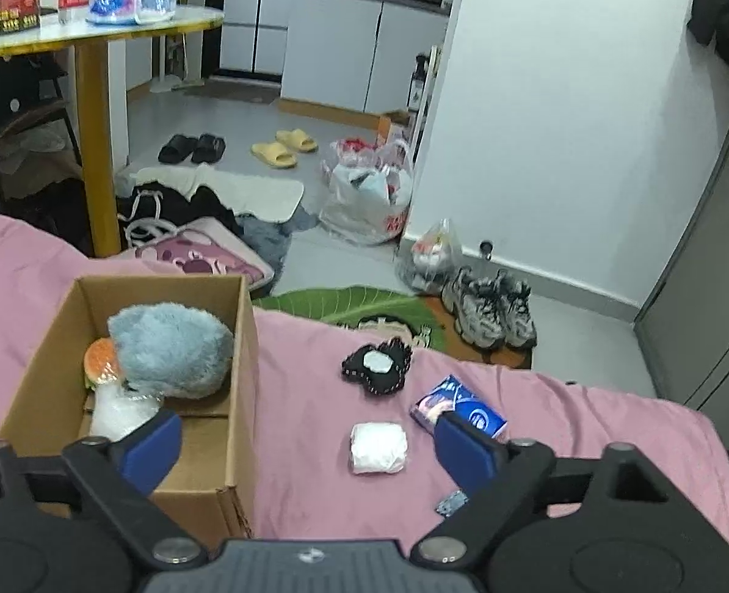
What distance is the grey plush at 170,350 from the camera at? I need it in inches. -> 12.1 inches
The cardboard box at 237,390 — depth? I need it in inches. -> 10.4 inches
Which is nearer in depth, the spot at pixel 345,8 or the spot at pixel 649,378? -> the spot at pixel 649,378
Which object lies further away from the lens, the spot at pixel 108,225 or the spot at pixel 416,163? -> the spot at pixel 416,163
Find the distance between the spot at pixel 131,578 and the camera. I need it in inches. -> 1.9 inches
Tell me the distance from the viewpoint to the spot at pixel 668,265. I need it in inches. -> 51.3 inches
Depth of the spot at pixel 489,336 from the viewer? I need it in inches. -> 45.5 inches
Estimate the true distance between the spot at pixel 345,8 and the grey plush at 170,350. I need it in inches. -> 91.1 inches
